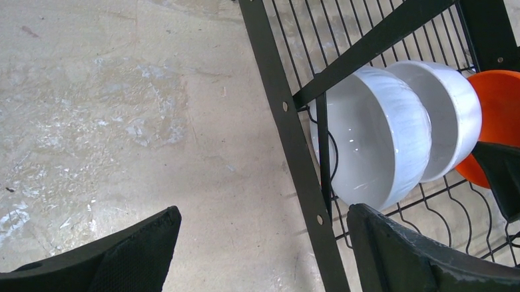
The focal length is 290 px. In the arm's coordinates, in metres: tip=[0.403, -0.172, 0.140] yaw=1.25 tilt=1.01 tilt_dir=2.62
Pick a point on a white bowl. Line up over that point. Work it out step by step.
White bowl: pixel (443, 89)
Spot straight below the gripper: (233, 208)
Gap right in the image ~ 0.139 m
Gap up in the image ~ 0.089 m
Image right, in the arm's axes = (cos(yaw), sin(yaw)) = (cos(1.25), sin(1.25)) = (0.315, 0.949)
Image up, in the arm's axes = (-sin(yaw), cos(yaw)) = (-0.949, 0.315)
Move = gap right * image right + gap up * image up = 0.139 * (0.315, 0.949) + 0.089 * (-0.949, 0.315) = (-0.041, 0.160) m
Target = tip + move = (0.403, -0.172) + (-0.041, 0.160) = (0.362, -0.012) m
Length of the move = sqrt((-0.041)**2 + 0.160**2) = 0.165 m
Lined up before moving (within 0.02 m)? 0.165 >= 0.02, so no
